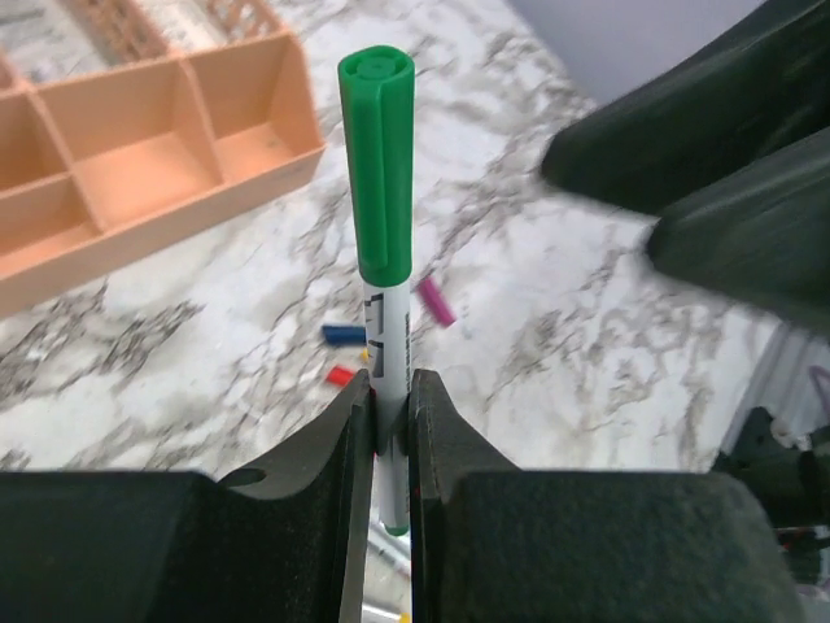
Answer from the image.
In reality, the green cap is 10 millimetres wide.
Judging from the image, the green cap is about 42 millimetres long.
